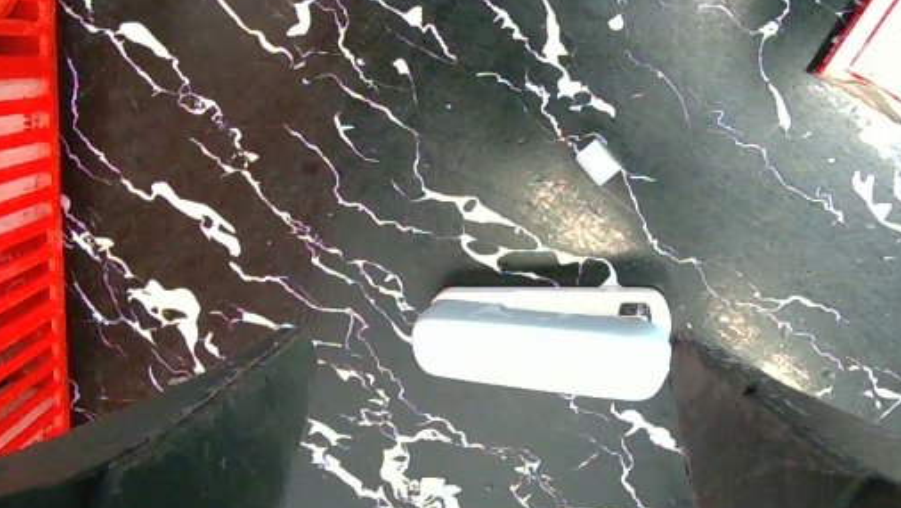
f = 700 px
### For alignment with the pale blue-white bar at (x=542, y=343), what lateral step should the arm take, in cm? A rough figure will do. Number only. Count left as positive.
-2

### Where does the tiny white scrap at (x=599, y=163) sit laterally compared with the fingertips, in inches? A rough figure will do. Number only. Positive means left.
-2

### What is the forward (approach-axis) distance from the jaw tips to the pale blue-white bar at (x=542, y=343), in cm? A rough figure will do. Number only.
6

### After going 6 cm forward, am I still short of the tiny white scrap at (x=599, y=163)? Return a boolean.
true

